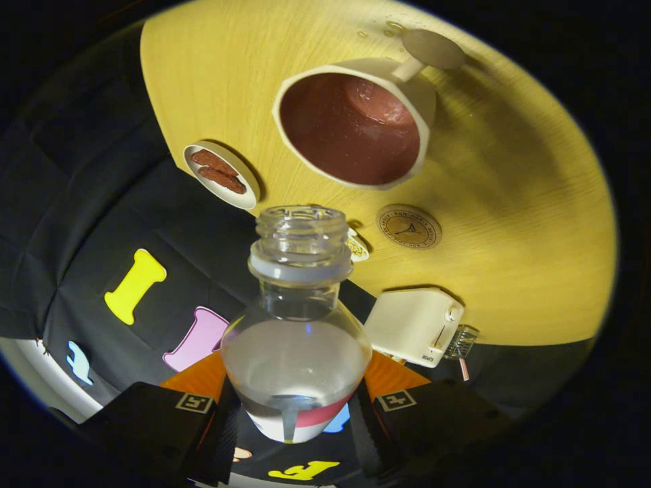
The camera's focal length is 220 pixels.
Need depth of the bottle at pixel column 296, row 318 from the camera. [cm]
Roughly 8.1 centimetres.

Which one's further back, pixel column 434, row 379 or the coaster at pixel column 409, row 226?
Pixel column 434, row 379, by depth.

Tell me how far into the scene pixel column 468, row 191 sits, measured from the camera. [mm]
Roughly 198 millimetres from the viewpoint.

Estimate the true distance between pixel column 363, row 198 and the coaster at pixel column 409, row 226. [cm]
About 8.0 centimetres.

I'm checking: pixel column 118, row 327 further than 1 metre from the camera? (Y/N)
N

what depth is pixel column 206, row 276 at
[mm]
It's about 625 millimetres away.

